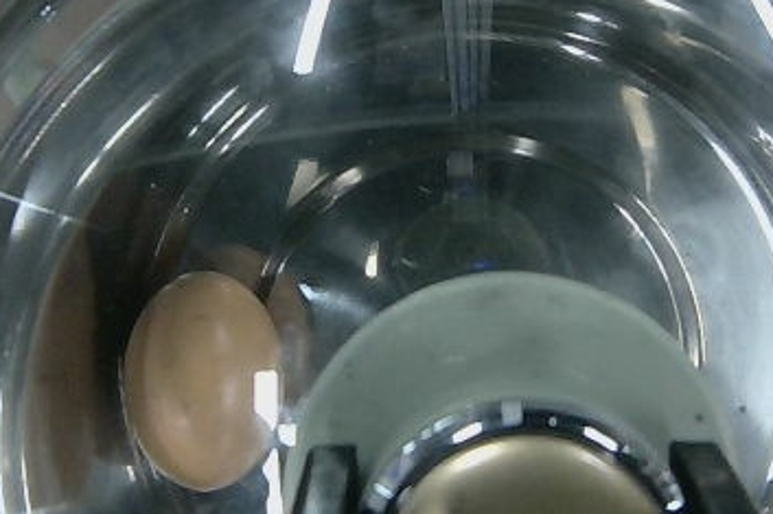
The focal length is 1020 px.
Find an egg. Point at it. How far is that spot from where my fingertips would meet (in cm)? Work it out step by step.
Where the fingertips would meet: pixel (510, 499), depth: about 16.0 cm
Egg: pixel (200, 375), depth: about 26.5 cm
Forward = object depth - fingertip depth = 26.5 - 16.0 = 10.5 cm
Right of the fingertips: about -7.3 cm
Down from the fingertips: about 0.5 cm
Total distance = sqrt(forward^2 + right^2 + down^2) = sqrt(10.5^2 + (-7.3)^2 + 0.5^2) = 12.8 cm
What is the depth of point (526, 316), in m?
0.16
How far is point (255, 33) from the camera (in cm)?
23.1
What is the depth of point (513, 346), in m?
0.16
